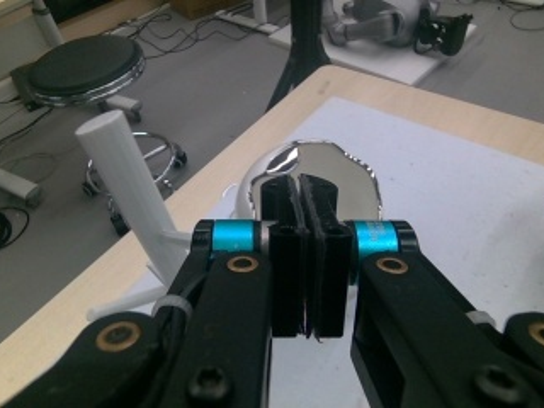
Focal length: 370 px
Prompt: Does the gap between the lens and the post at (124,184) exceed 6.4 cm? Format: JSON
Response: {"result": true}

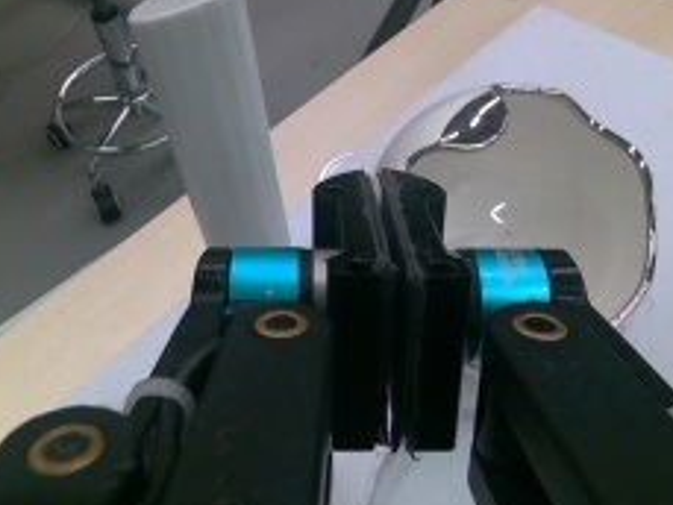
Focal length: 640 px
Prompt: Does the gap between the lens and the post at (213,113) exceed 30 cm? Format: JSON
Response: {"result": false}

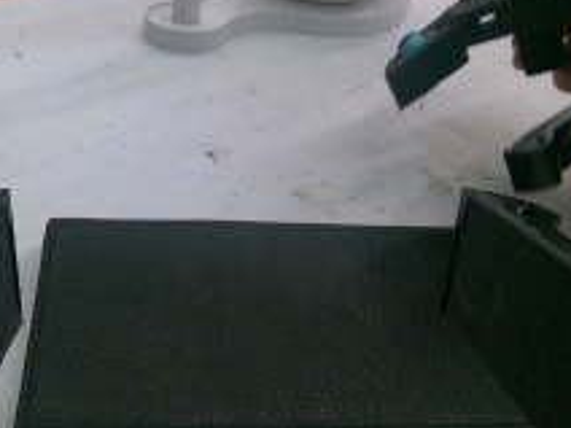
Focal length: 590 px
Prompt: Does the gap between the lens and the case at (267,327) exceed 8.3 cm? Format: JSON
Response: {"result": true}

